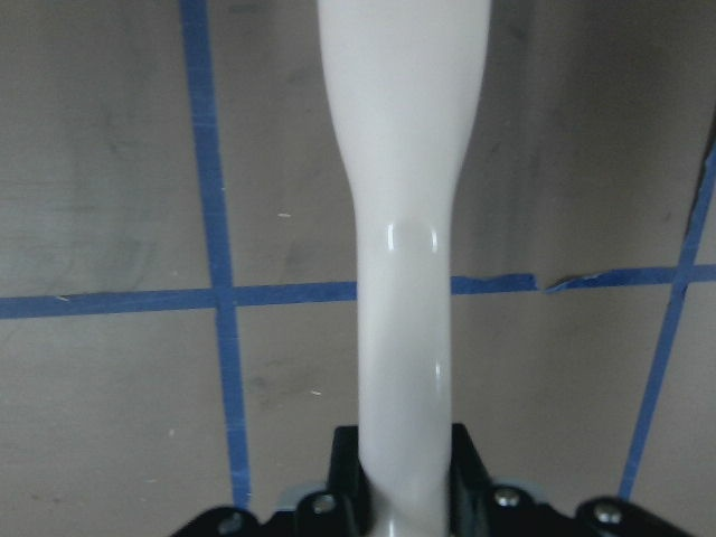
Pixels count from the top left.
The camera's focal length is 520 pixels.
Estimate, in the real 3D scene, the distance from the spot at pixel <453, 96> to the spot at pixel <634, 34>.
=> 15.0 cm
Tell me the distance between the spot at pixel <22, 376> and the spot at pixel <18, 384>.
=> 0.5 cm
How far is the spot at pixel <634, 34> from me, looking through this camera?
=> 22.1 cm
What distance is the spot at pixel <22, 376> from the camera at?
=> 23.5 cm
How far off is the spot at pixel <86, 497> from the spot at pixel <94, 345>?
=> 9.1 cm
